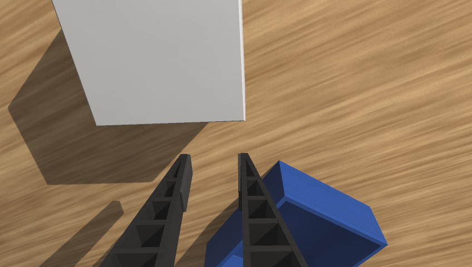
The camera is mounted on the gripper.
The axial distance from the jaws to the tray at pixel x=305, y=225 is 33 mm.
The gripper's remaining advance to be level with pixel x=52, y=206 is 40 mm.
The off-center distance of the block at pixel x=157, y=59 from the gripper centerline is 21 mm to the left.
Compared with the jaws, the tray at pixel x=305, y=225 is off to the right.
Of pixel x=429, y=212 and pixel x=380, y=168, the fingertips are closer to pixel x=380, y=168.
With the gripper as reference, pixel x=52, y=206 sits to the left.
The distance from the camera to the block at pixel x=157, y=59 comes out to 120 mm.
